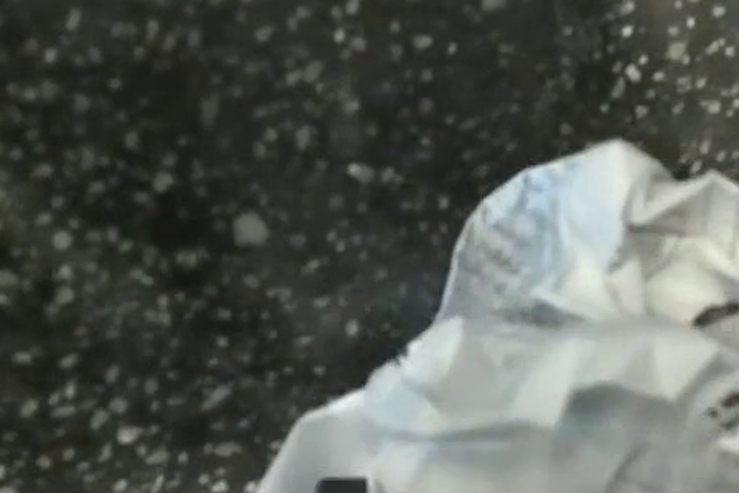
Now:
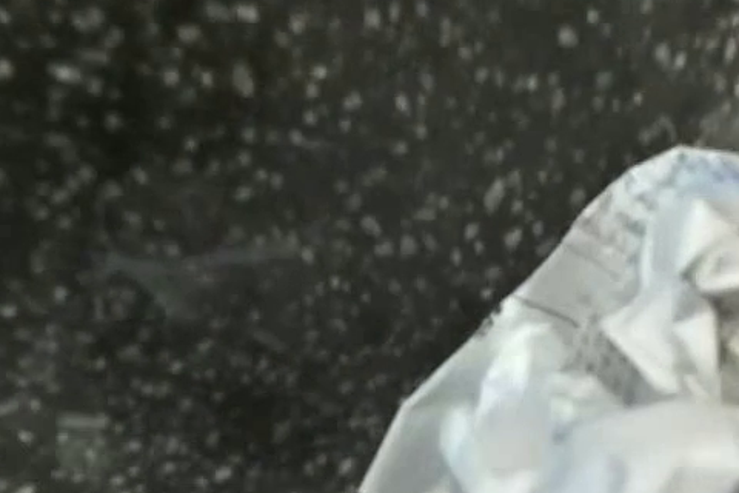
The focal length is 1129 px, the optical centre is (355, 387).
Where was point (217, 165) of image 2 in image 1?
out of view
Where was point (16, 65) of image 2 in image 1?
out of view
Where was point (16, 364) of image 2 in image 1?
out of view
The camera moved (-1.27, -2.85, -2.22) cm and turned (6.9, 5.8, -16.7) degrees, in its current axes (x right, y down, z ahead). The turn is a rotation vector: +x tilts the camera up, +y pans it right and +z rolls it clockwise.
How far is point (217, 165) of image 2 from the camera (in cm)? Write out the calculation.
Same point in image 1: out of view, so can't triangulate
Depth ≈ 13.0 cm
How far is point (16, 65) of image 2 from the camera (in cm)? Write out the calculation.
Same point in image 1: out of view, so can't triangulate
Depth ≈ 11.6 cm
